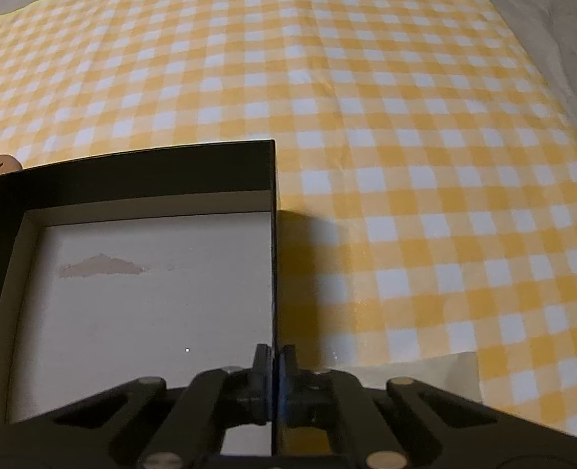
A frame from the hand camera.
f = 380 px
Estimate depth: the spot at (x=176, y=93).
0.322 m.
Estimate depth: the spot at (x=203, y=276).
0.235 m.
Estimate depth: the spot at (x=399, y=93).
0.314 m.
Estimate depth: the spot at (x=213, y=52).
0.350 m.
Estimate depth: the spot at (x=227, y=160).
0.216 m.
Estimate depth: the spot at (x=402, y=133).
0.291 m.
